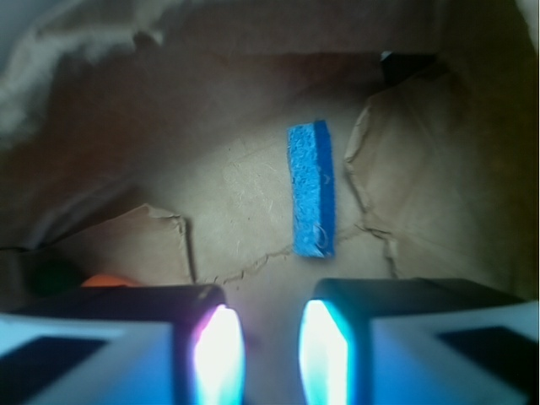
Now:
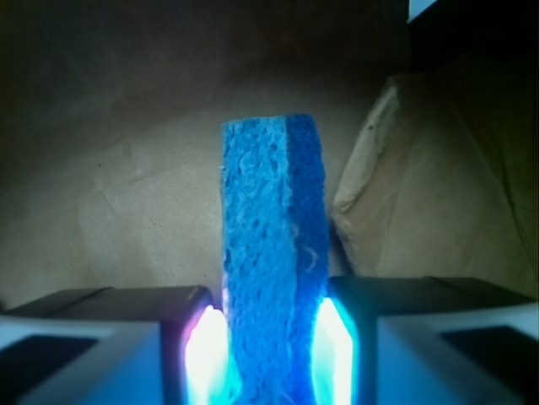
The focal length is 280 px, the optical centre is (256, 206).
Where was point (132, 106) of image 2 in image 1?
[244, 119]
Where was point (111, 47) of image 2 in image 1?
[236, 94]
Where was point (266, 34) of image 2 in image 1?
[307, 77]
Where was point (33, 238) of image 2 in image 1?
[201, 186]
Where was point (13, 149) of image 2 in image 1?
[187, 144]
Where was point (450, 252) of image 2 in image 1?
[404, 179]
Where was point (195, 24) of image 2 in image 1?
[274, 79]
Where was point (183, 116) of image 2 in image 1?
[268, 121]
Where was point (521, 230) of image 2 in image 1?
[447, 166]
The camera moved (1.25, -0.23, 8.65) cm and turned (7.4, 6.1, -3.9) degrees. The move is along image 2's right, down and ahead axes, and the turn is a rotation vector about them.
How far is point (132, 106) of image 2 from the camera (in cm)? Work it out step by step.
Same point in image 1: (244, 119)
Lens distortion: small
Corrected for the turn = (244, 119) rotated by (-7.4, -6.1, 3.9) degrees = (219, 155)
Parallax in x = 219 − 132 = 87 px
Pixels from centre = 219 − 256 = -37 px
Depth = (focal length × move right − pixels from centre × move ahead) ÷ parallax = (280 × 1.25 − (-37) × 8.65) ÷ 87 = (350 − (-320.05)) ÷ 87 = 670.05 ÷ 87 = 7.7 cm
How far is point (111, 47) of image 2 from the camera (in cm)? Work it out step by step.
Same point in image 1: (236, 94)
Lens distortion: too large to triangulate
Depth by eye ≈ 6.5 cm
